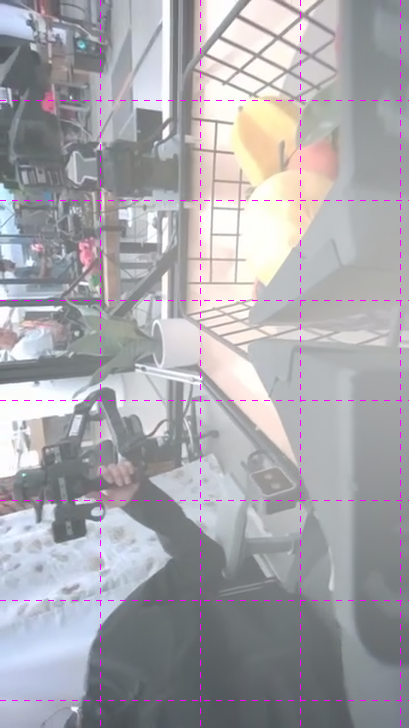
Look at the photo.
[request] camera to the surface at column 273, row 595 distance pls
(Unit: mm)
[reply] 685 mm
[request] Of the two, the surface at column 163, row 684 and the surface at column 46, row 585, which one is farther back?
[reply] The surface at column 46, row 585
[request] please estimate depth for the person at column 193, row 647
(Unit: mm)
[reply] 595 mm
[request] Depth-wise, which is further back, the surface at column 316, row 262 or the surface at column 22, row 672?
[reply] The surface at column 22, row 672
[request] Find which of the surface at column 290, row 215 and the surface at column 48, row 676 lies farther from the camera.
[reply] The surface at column 48, row 676
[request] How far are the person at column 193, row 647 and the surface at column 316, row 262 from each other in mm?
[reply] 711 mm
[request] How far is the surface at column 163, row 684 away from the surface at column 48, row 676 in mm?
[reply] 1025 mm
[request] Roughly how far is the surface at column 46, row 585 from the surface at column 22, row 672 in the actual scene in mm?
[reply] 346 mm
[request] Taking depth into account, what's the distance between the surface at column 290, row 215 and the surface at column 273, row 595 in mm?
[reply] 699 mm
